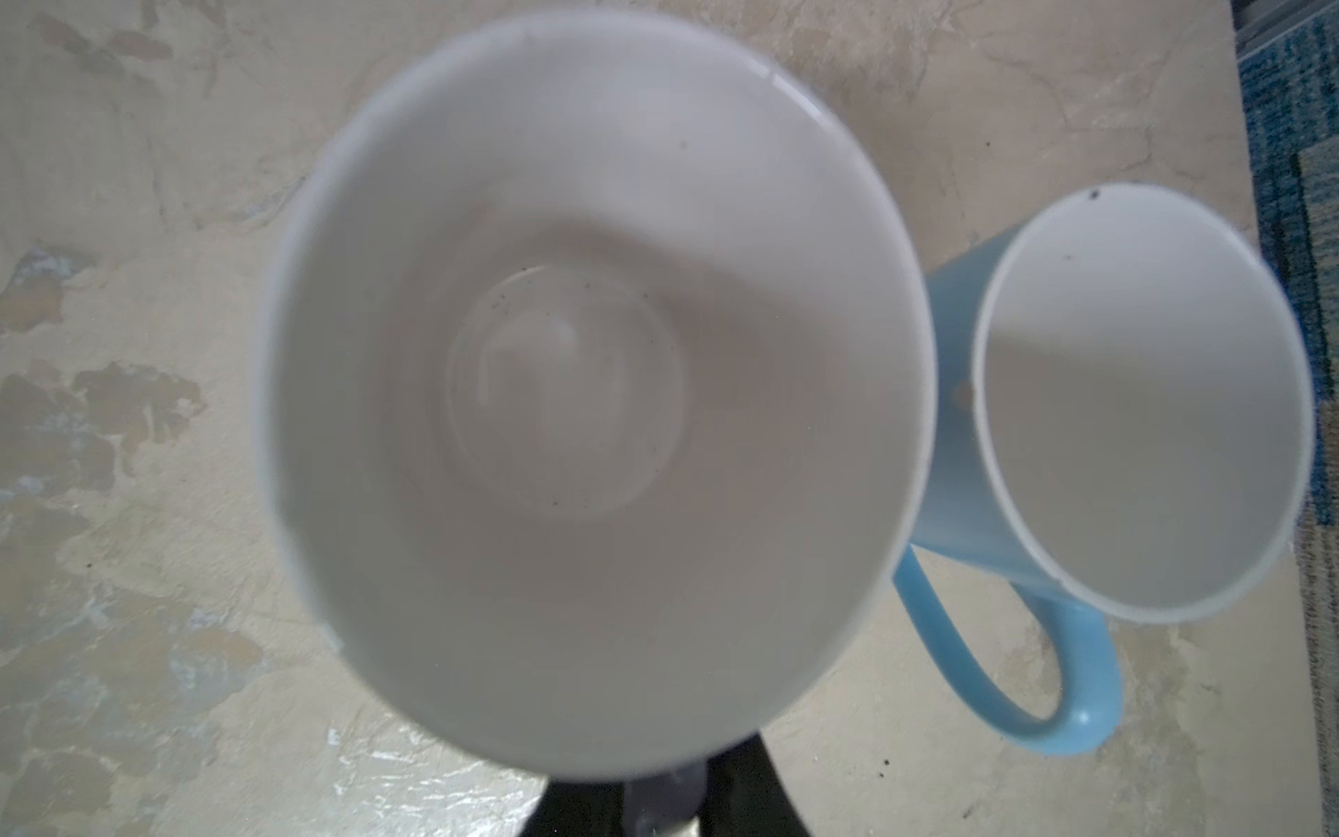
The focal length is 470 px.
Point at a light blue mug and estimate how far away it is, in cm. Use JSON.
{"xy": [1081, 335], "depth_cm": 13.6}
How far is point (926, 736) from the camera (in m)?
0.193
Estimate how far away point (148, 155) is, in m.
0.163
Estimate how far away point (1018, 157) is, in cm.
21.9
